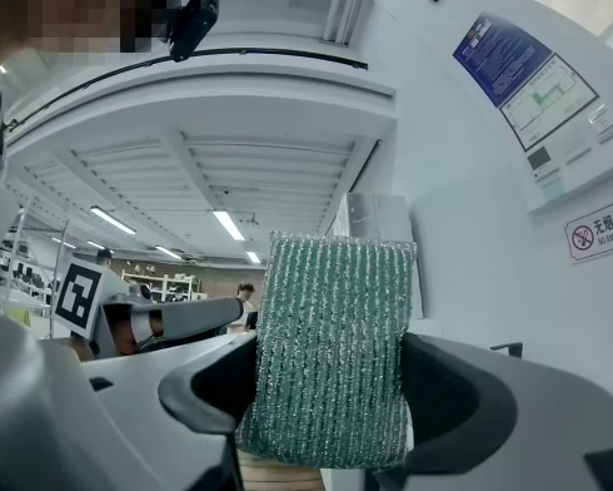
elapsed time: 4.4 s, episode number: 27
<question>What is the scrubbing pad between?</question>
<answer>The two dark gripper fingers</answer>
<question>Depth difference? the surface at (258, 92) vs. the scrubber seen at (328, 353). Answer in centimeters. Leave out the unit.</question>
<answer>97.0</answer>
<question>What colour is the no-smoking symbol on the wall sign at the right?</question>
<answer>The no-smoking symbol is red.</answer>
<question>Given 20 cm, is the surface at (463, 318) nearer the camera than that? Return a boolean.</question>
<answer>False</answer>
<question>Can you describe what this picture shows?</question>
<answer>A gripper holds up a sparkly ribbed scrubbing pad in a bright indoor workspace, with signs on the wall to the right and a person in the background.</answer>
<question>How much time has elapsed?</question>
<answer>The elapsed time is 4.4 s.</answer>
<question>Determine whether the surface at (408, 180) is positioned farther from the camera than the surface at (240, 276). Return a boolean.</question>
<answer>False</answer>
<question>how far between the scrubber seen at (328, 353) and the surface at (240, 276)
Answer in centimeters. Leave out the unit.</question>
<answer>603.5</answer>
